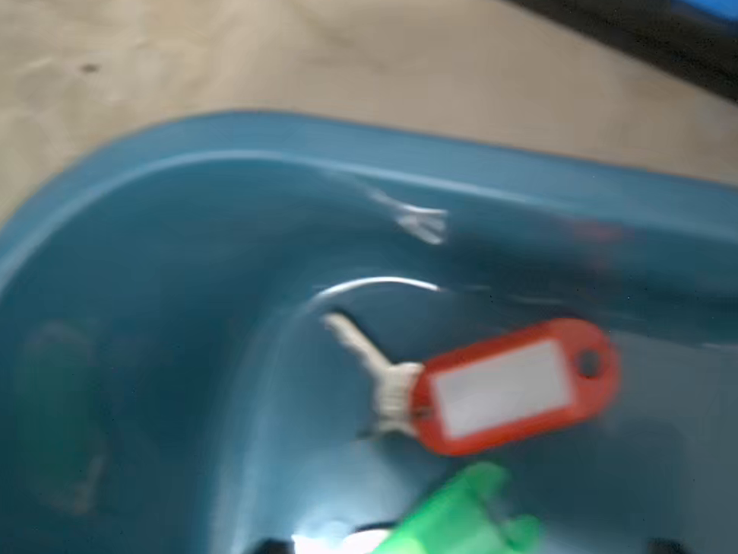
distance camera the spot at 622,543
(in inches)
4.3 inches
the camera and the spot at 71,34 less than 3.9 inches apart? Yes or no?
no
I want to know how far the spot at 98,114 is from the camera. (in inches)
6.3 inches
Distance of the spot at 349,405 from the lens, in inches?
5.1 inches
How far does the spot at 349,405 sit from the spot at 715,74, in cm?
11.2 centimeters
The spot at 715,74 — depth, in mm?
102 millimeters
